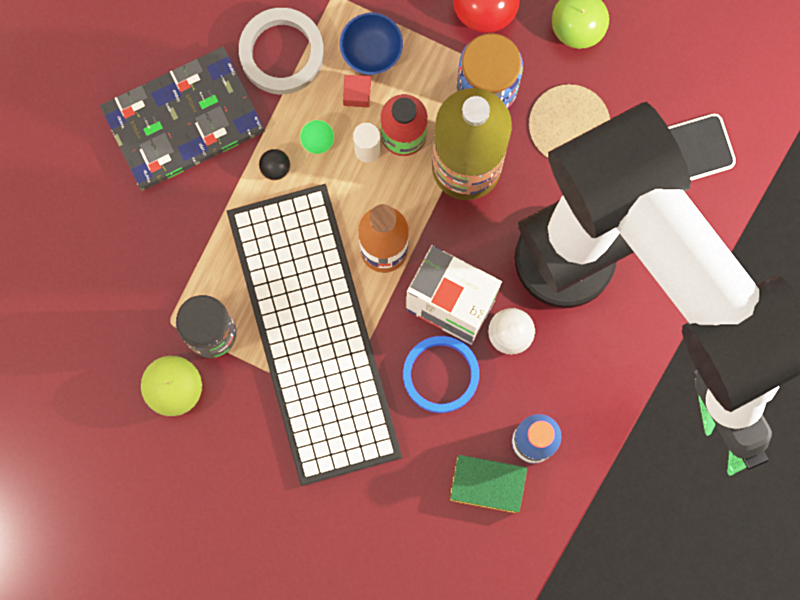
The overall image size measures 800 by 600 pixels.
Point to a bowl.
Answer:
[371, 43]

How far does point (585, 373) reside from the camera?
2493mm

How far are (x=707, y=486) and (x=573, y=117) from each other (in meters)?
1.000

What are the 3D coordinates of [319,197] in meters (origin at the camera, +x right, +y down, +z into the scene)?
(-0.101, -0.129, 2.505)

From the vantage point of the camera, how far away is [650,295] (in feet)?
8.222

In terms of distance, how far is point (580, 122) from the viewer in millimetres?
2532

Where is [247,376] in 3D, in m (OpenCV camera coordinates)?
(-0.190, 0.095, 2.492)

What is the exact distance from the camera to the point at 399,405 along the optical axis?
248.7cm

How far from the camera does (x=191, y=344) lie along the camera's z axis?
238.0cm

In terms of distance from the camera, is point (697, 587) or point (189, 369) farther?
point (697, 587)

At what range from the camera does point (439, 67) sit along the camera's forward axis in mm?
2545

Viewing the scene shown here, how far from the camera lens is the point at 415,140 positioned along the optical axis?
245.4 cm

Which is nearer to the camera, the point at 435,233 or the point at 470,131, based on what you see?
the point at 470,131

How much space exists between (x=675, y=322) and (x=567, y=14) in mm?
408

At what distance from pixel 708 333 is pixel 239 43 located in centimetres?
87.3

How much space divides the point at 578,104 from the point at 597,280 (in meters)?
0.233

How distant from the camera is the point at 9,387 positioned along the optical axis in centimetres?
249.0

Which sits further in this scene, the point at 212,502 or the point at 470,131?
the point at 212,502

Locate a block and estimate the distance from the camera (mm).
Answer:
[356, 91], 2507 mm
